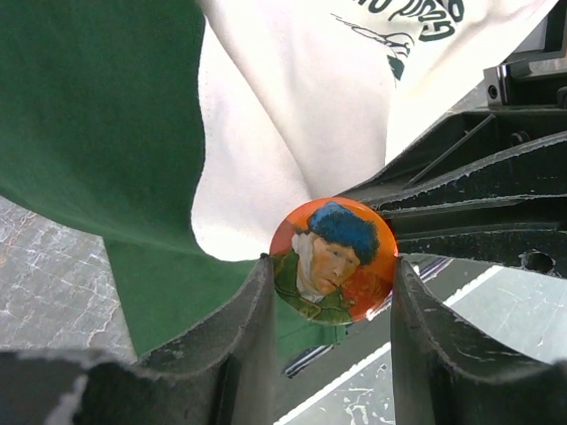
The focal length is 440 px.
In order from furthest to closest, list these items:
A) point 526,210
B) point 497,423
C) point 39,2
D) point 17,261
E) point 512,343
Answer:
point 512,343, point 17,261, point 39,2, point 526,210, point 497,423

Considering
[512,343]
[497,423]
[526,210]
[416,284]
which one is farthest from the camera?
[512,343]

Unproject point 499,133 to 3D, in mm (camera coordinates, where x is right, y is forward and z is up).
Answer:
(82, 156, 30)

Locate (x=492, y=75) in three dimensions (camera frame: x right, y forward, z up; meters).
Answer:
(0.085, 0.168, 0.056)

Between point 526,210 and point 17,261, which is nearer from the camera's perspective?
point 526,210

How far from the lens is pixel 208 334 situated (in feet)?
0.278

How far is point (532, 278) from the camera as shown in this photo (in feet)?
1.628

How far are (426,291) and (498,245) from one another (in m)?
0.045

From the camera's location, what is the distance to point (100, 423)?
32 millimetres

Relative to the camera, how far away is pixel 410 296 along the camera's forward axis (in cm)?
10.2

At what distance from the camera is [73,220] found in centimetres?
31.0

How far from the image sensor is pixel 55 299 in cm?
33.3

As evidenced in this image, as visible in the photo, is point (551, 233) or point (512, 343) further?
point (512, 343)

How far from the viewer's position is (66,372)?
0.035 meters

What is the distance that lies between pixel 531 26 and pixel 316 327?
31.9cm

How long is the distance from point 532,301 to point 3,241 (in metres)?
0.547

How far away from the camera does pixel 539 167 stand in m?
0.119

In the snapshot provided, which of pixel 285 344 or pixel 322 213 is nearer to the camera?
pixel 285 344

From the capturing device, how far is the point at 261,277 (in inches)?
4.69

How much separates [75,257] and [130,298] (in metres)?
0.051

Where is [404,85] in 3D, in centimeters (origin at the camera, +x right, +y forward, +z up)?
(9.7, 33.9, 10.2)

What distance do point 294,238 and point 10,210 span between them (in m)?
0.234

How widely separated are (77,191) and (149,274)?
0.081 m
